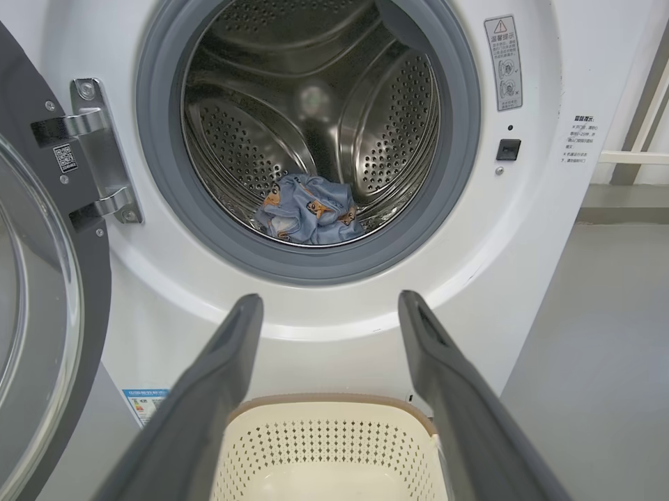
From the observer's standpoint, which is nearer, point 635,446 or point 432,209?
point 432,209

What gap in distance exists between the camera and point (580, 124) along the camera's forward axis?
0.32 metres

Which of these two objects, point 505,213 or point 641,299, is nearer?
point 505,213

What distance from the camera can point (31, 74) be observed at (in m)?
0.23

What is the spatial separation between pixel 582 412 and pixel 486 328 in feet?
1.06

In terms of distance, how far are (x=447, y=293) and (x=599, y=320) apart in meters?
0.62

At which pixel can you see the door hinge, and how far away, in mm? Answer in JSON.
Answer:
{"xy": [93, 149], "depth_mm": 304}

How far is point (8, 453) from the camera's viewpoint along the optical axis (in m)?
0.19

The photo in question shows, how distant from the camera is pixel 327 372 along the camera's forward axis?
0.49m

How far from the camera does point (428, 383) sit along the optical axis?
0.268ft

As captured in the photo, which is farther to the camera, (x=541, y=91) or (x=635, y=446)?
(x=635, y=446)

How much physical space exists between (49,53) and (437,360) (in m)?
0.37

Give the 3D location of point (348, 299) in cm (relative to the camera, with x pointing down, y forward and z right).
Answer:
(6.3, 44.0, 1.9)

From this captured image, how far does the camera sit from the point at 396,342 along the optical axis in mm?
460

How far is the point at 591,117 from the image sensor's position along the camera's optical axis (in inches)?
12.43

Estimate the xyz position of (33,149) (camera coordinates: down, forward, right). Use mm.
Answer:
(-74, 241, -219)

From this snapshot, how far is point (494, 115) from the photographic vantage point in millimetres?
330

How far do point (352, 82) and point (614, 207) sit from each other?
1.18 meters
